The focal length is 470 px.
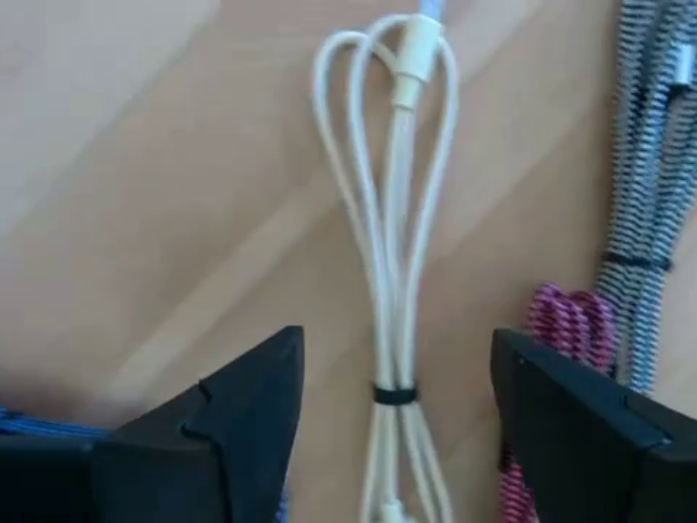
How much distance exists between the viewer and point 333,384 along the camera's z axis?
0.14 meters

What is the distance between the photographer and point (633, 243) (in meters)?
0.14

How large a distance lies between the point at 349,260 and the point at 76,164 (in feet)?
0.27

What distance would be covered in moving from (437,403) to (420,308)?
3.2 cm

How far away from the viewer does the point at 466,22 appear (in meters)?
0.13

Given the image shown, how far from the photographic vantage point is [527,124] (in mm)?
139

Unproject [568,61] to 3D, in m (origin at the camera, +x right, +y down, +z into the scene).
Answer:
(0.065, -0.059, 0.137)

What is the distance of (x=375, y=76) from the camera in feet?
0.44

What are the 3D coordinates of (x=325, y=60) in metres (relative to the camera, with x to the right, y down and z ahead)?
(-0.006, -0.055, 0.128)

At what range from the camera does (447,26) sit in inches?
5.24

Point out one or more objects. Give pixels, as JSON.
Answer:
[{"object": "magenta cable", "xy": [567, 327]}, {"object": "cream-white cable", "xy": [395, 218]}, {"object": "black-and-white striped cable", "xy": [659, 131]}]

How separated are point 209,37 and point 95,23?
1.18 inches

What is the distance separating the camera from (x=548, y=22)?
0.14 m

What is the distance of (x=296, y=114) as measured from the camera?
0.13 meters

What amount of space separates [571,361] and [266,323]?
8.5 centimetres
